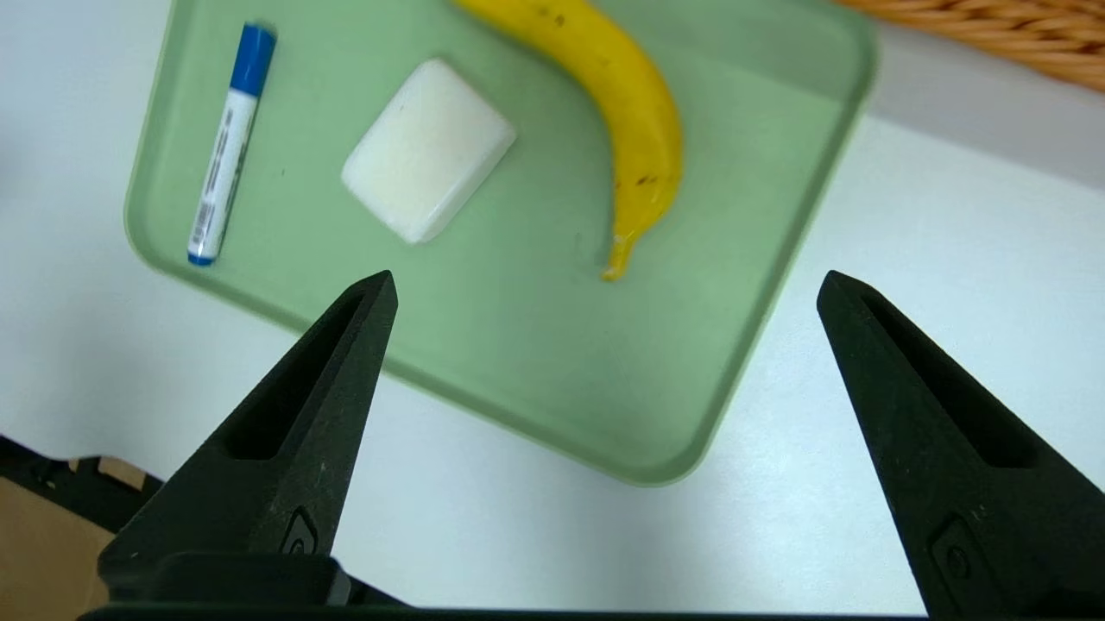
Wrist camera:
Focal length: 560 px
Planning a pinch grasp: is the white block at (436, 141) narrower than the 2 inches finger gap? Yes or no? no
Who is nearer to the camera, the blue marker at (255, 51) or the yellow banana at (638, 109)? the yellow banana
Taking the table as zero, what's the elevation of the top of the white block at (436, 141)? ~1.2 inches
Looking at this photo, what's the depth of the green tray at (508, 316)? ~12.6 inches
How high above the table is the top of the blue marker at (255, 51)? ~0.7 inches
